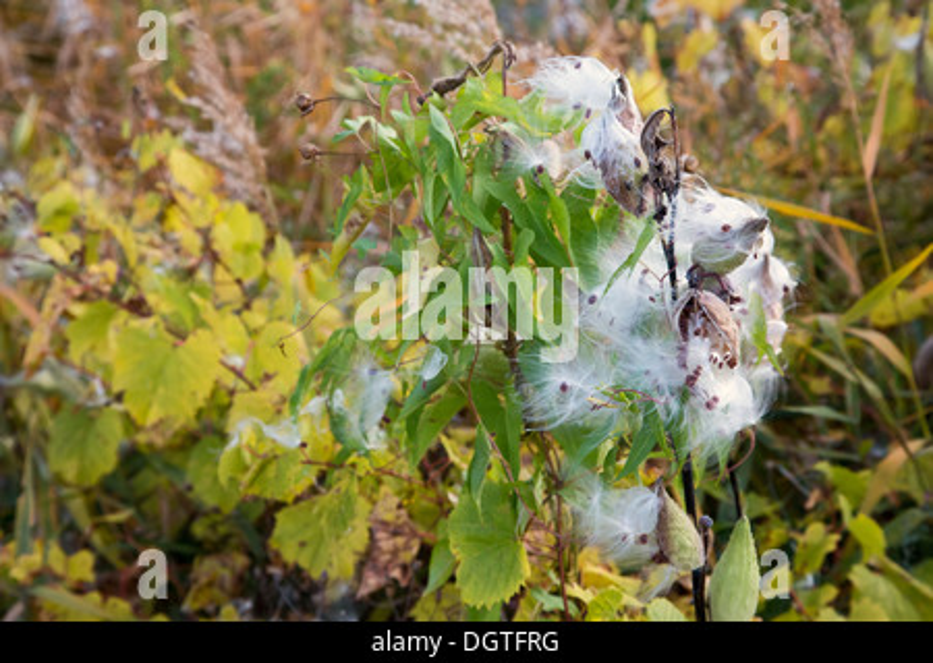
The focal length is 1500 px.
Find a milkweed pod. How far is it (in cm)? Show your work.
Position in the image: (737, 579)
Edges: (730, 620), (745, 516)
Span in the image = √((745 − 730)² + (620 − 516)²) = 105 px
Physical span ≈ 7.4 cm
Distance = focal length × physical span ÷ span in the image = 1500 × 7.4 ÷ 105 = 105.7 cm
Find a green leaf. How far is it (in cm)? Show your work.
Position in the image: (488, 548)
Edges: (486, 483), (492, 603)
Span in the image = √((492 − 486)² + (603 − 483)²) = 120 px
Physical span ≈ 9.0 cm
Distance = focal length × physical span ÷ span in the image = 1500 × 9.0 ÷ 120 = 112.5 cm
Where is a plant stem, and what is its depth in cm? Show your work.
Position in the image: (693, 516)
Edges: (687, 456), (703, 620)
Span in the image = √((703 − 687)² + (620 − 456)²) = 165 px
Physical span ≈ 12.4 cm
Distance = focal length × physical span ÷ span in the image = 1500 × 12.4 ÷ 165 = 112.7 cm
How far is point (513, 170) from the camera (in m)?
1.020
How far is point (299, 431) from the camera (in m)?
1.256
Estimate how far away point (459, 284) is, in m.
0.988
